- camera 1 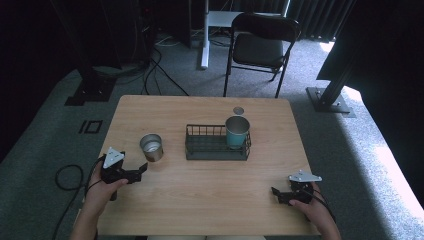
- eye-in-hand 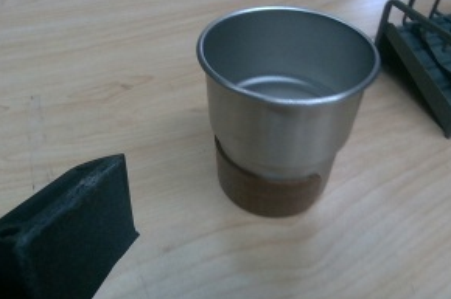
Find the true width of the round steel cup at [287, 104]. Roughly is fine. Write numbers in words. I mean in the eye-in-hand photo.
seven centimetres
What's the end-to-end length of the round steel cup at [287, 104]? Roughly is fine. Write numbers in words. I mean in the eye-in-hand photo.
ten centimetres
